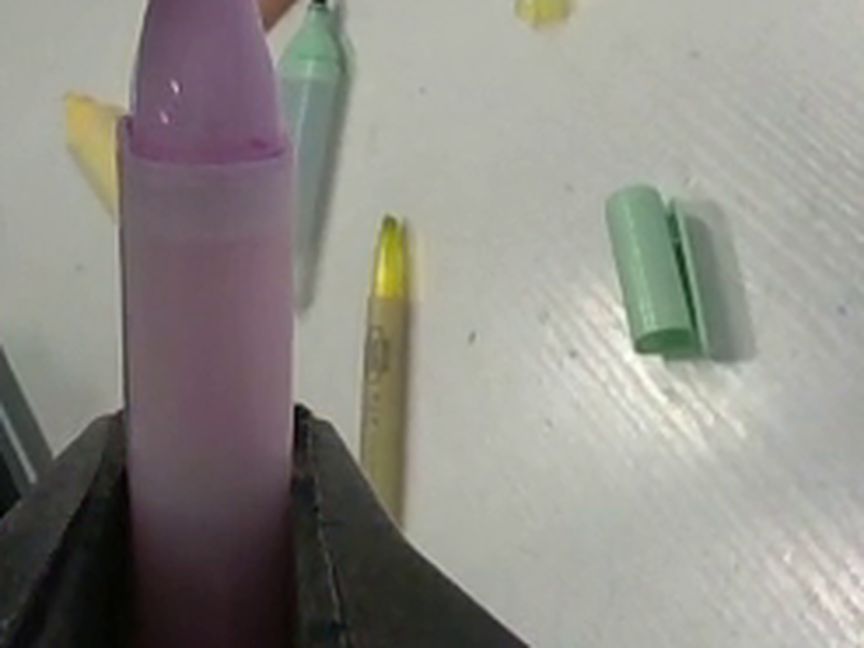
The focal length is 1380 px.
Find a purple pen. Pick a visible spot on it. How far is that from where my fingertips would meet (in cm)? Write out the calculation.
Where the fingertips would meet: at (212, 448), depth ≈ 14.9 cm
Purple pen: at (208, 176), depth ≈ 10.4 cm
Ahead = object depth − fingertip depth = 10.4 − 14.9 = -4.5 cm
Right of the fingertips ≈ 0.1 cm
Down from the fingertips ≈ -2.6 cm
Total distance = √(ahead² + right² + down²) = √((-4.5)² + 0.1² + (-2.6)²) = 5.2 cm
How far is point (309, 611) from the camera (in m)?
0.095
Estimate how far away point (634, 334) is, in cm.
33.9
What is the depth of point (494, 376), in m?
0.387
